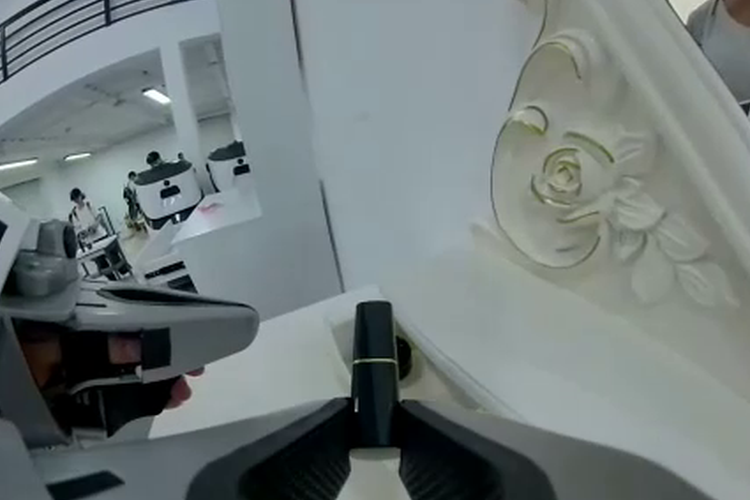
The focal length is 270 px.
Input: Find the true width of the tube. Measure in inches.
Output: 0.8
